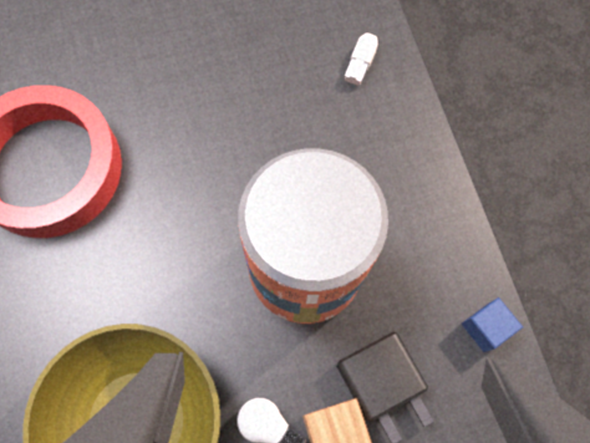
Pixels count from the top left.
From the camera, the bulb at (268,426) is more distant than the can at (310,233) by 5.3 centimeters.
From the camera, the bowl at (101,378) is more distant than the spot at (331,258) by 7.8 centimeters.
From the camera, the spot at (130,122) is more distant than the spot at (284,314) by 6.5 centimeters.
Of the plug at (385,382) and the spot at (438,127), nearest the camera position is the plug at (385,382).
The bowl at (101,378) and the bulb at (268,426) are 10.8 centimeters apart.
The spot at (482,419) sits 36.5 centimeters from the camera.
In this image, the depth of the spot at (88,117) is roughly 39.9 centimeters.
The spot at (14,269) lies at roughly 38.9 centimeters from the camera.
